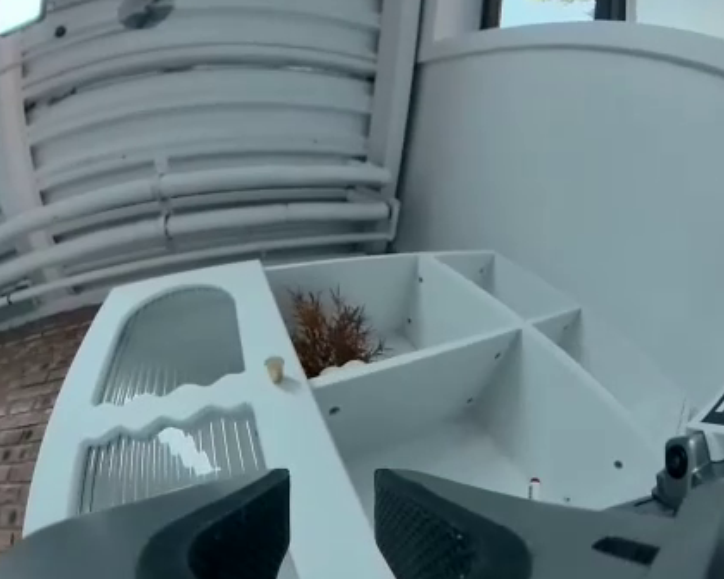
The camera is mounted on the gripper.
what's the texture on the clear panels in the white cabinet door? vertical ribbing
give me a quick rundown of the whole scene A white cabinet with open compartments and a panelled door sits near a pale wall, with white horizontal pipes or slats behind it. A reddish-brown dried plant is in one compartment, and brick shows at the left. Dark gripper fingers reach in from the bottom edge.
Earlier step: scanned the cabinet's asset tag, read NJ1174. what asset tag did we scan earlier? The asset tag scanned earlier was NJ1174.
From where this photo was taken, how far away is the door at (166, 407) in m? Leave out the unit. 0.195
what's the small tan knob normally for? pulling the door open
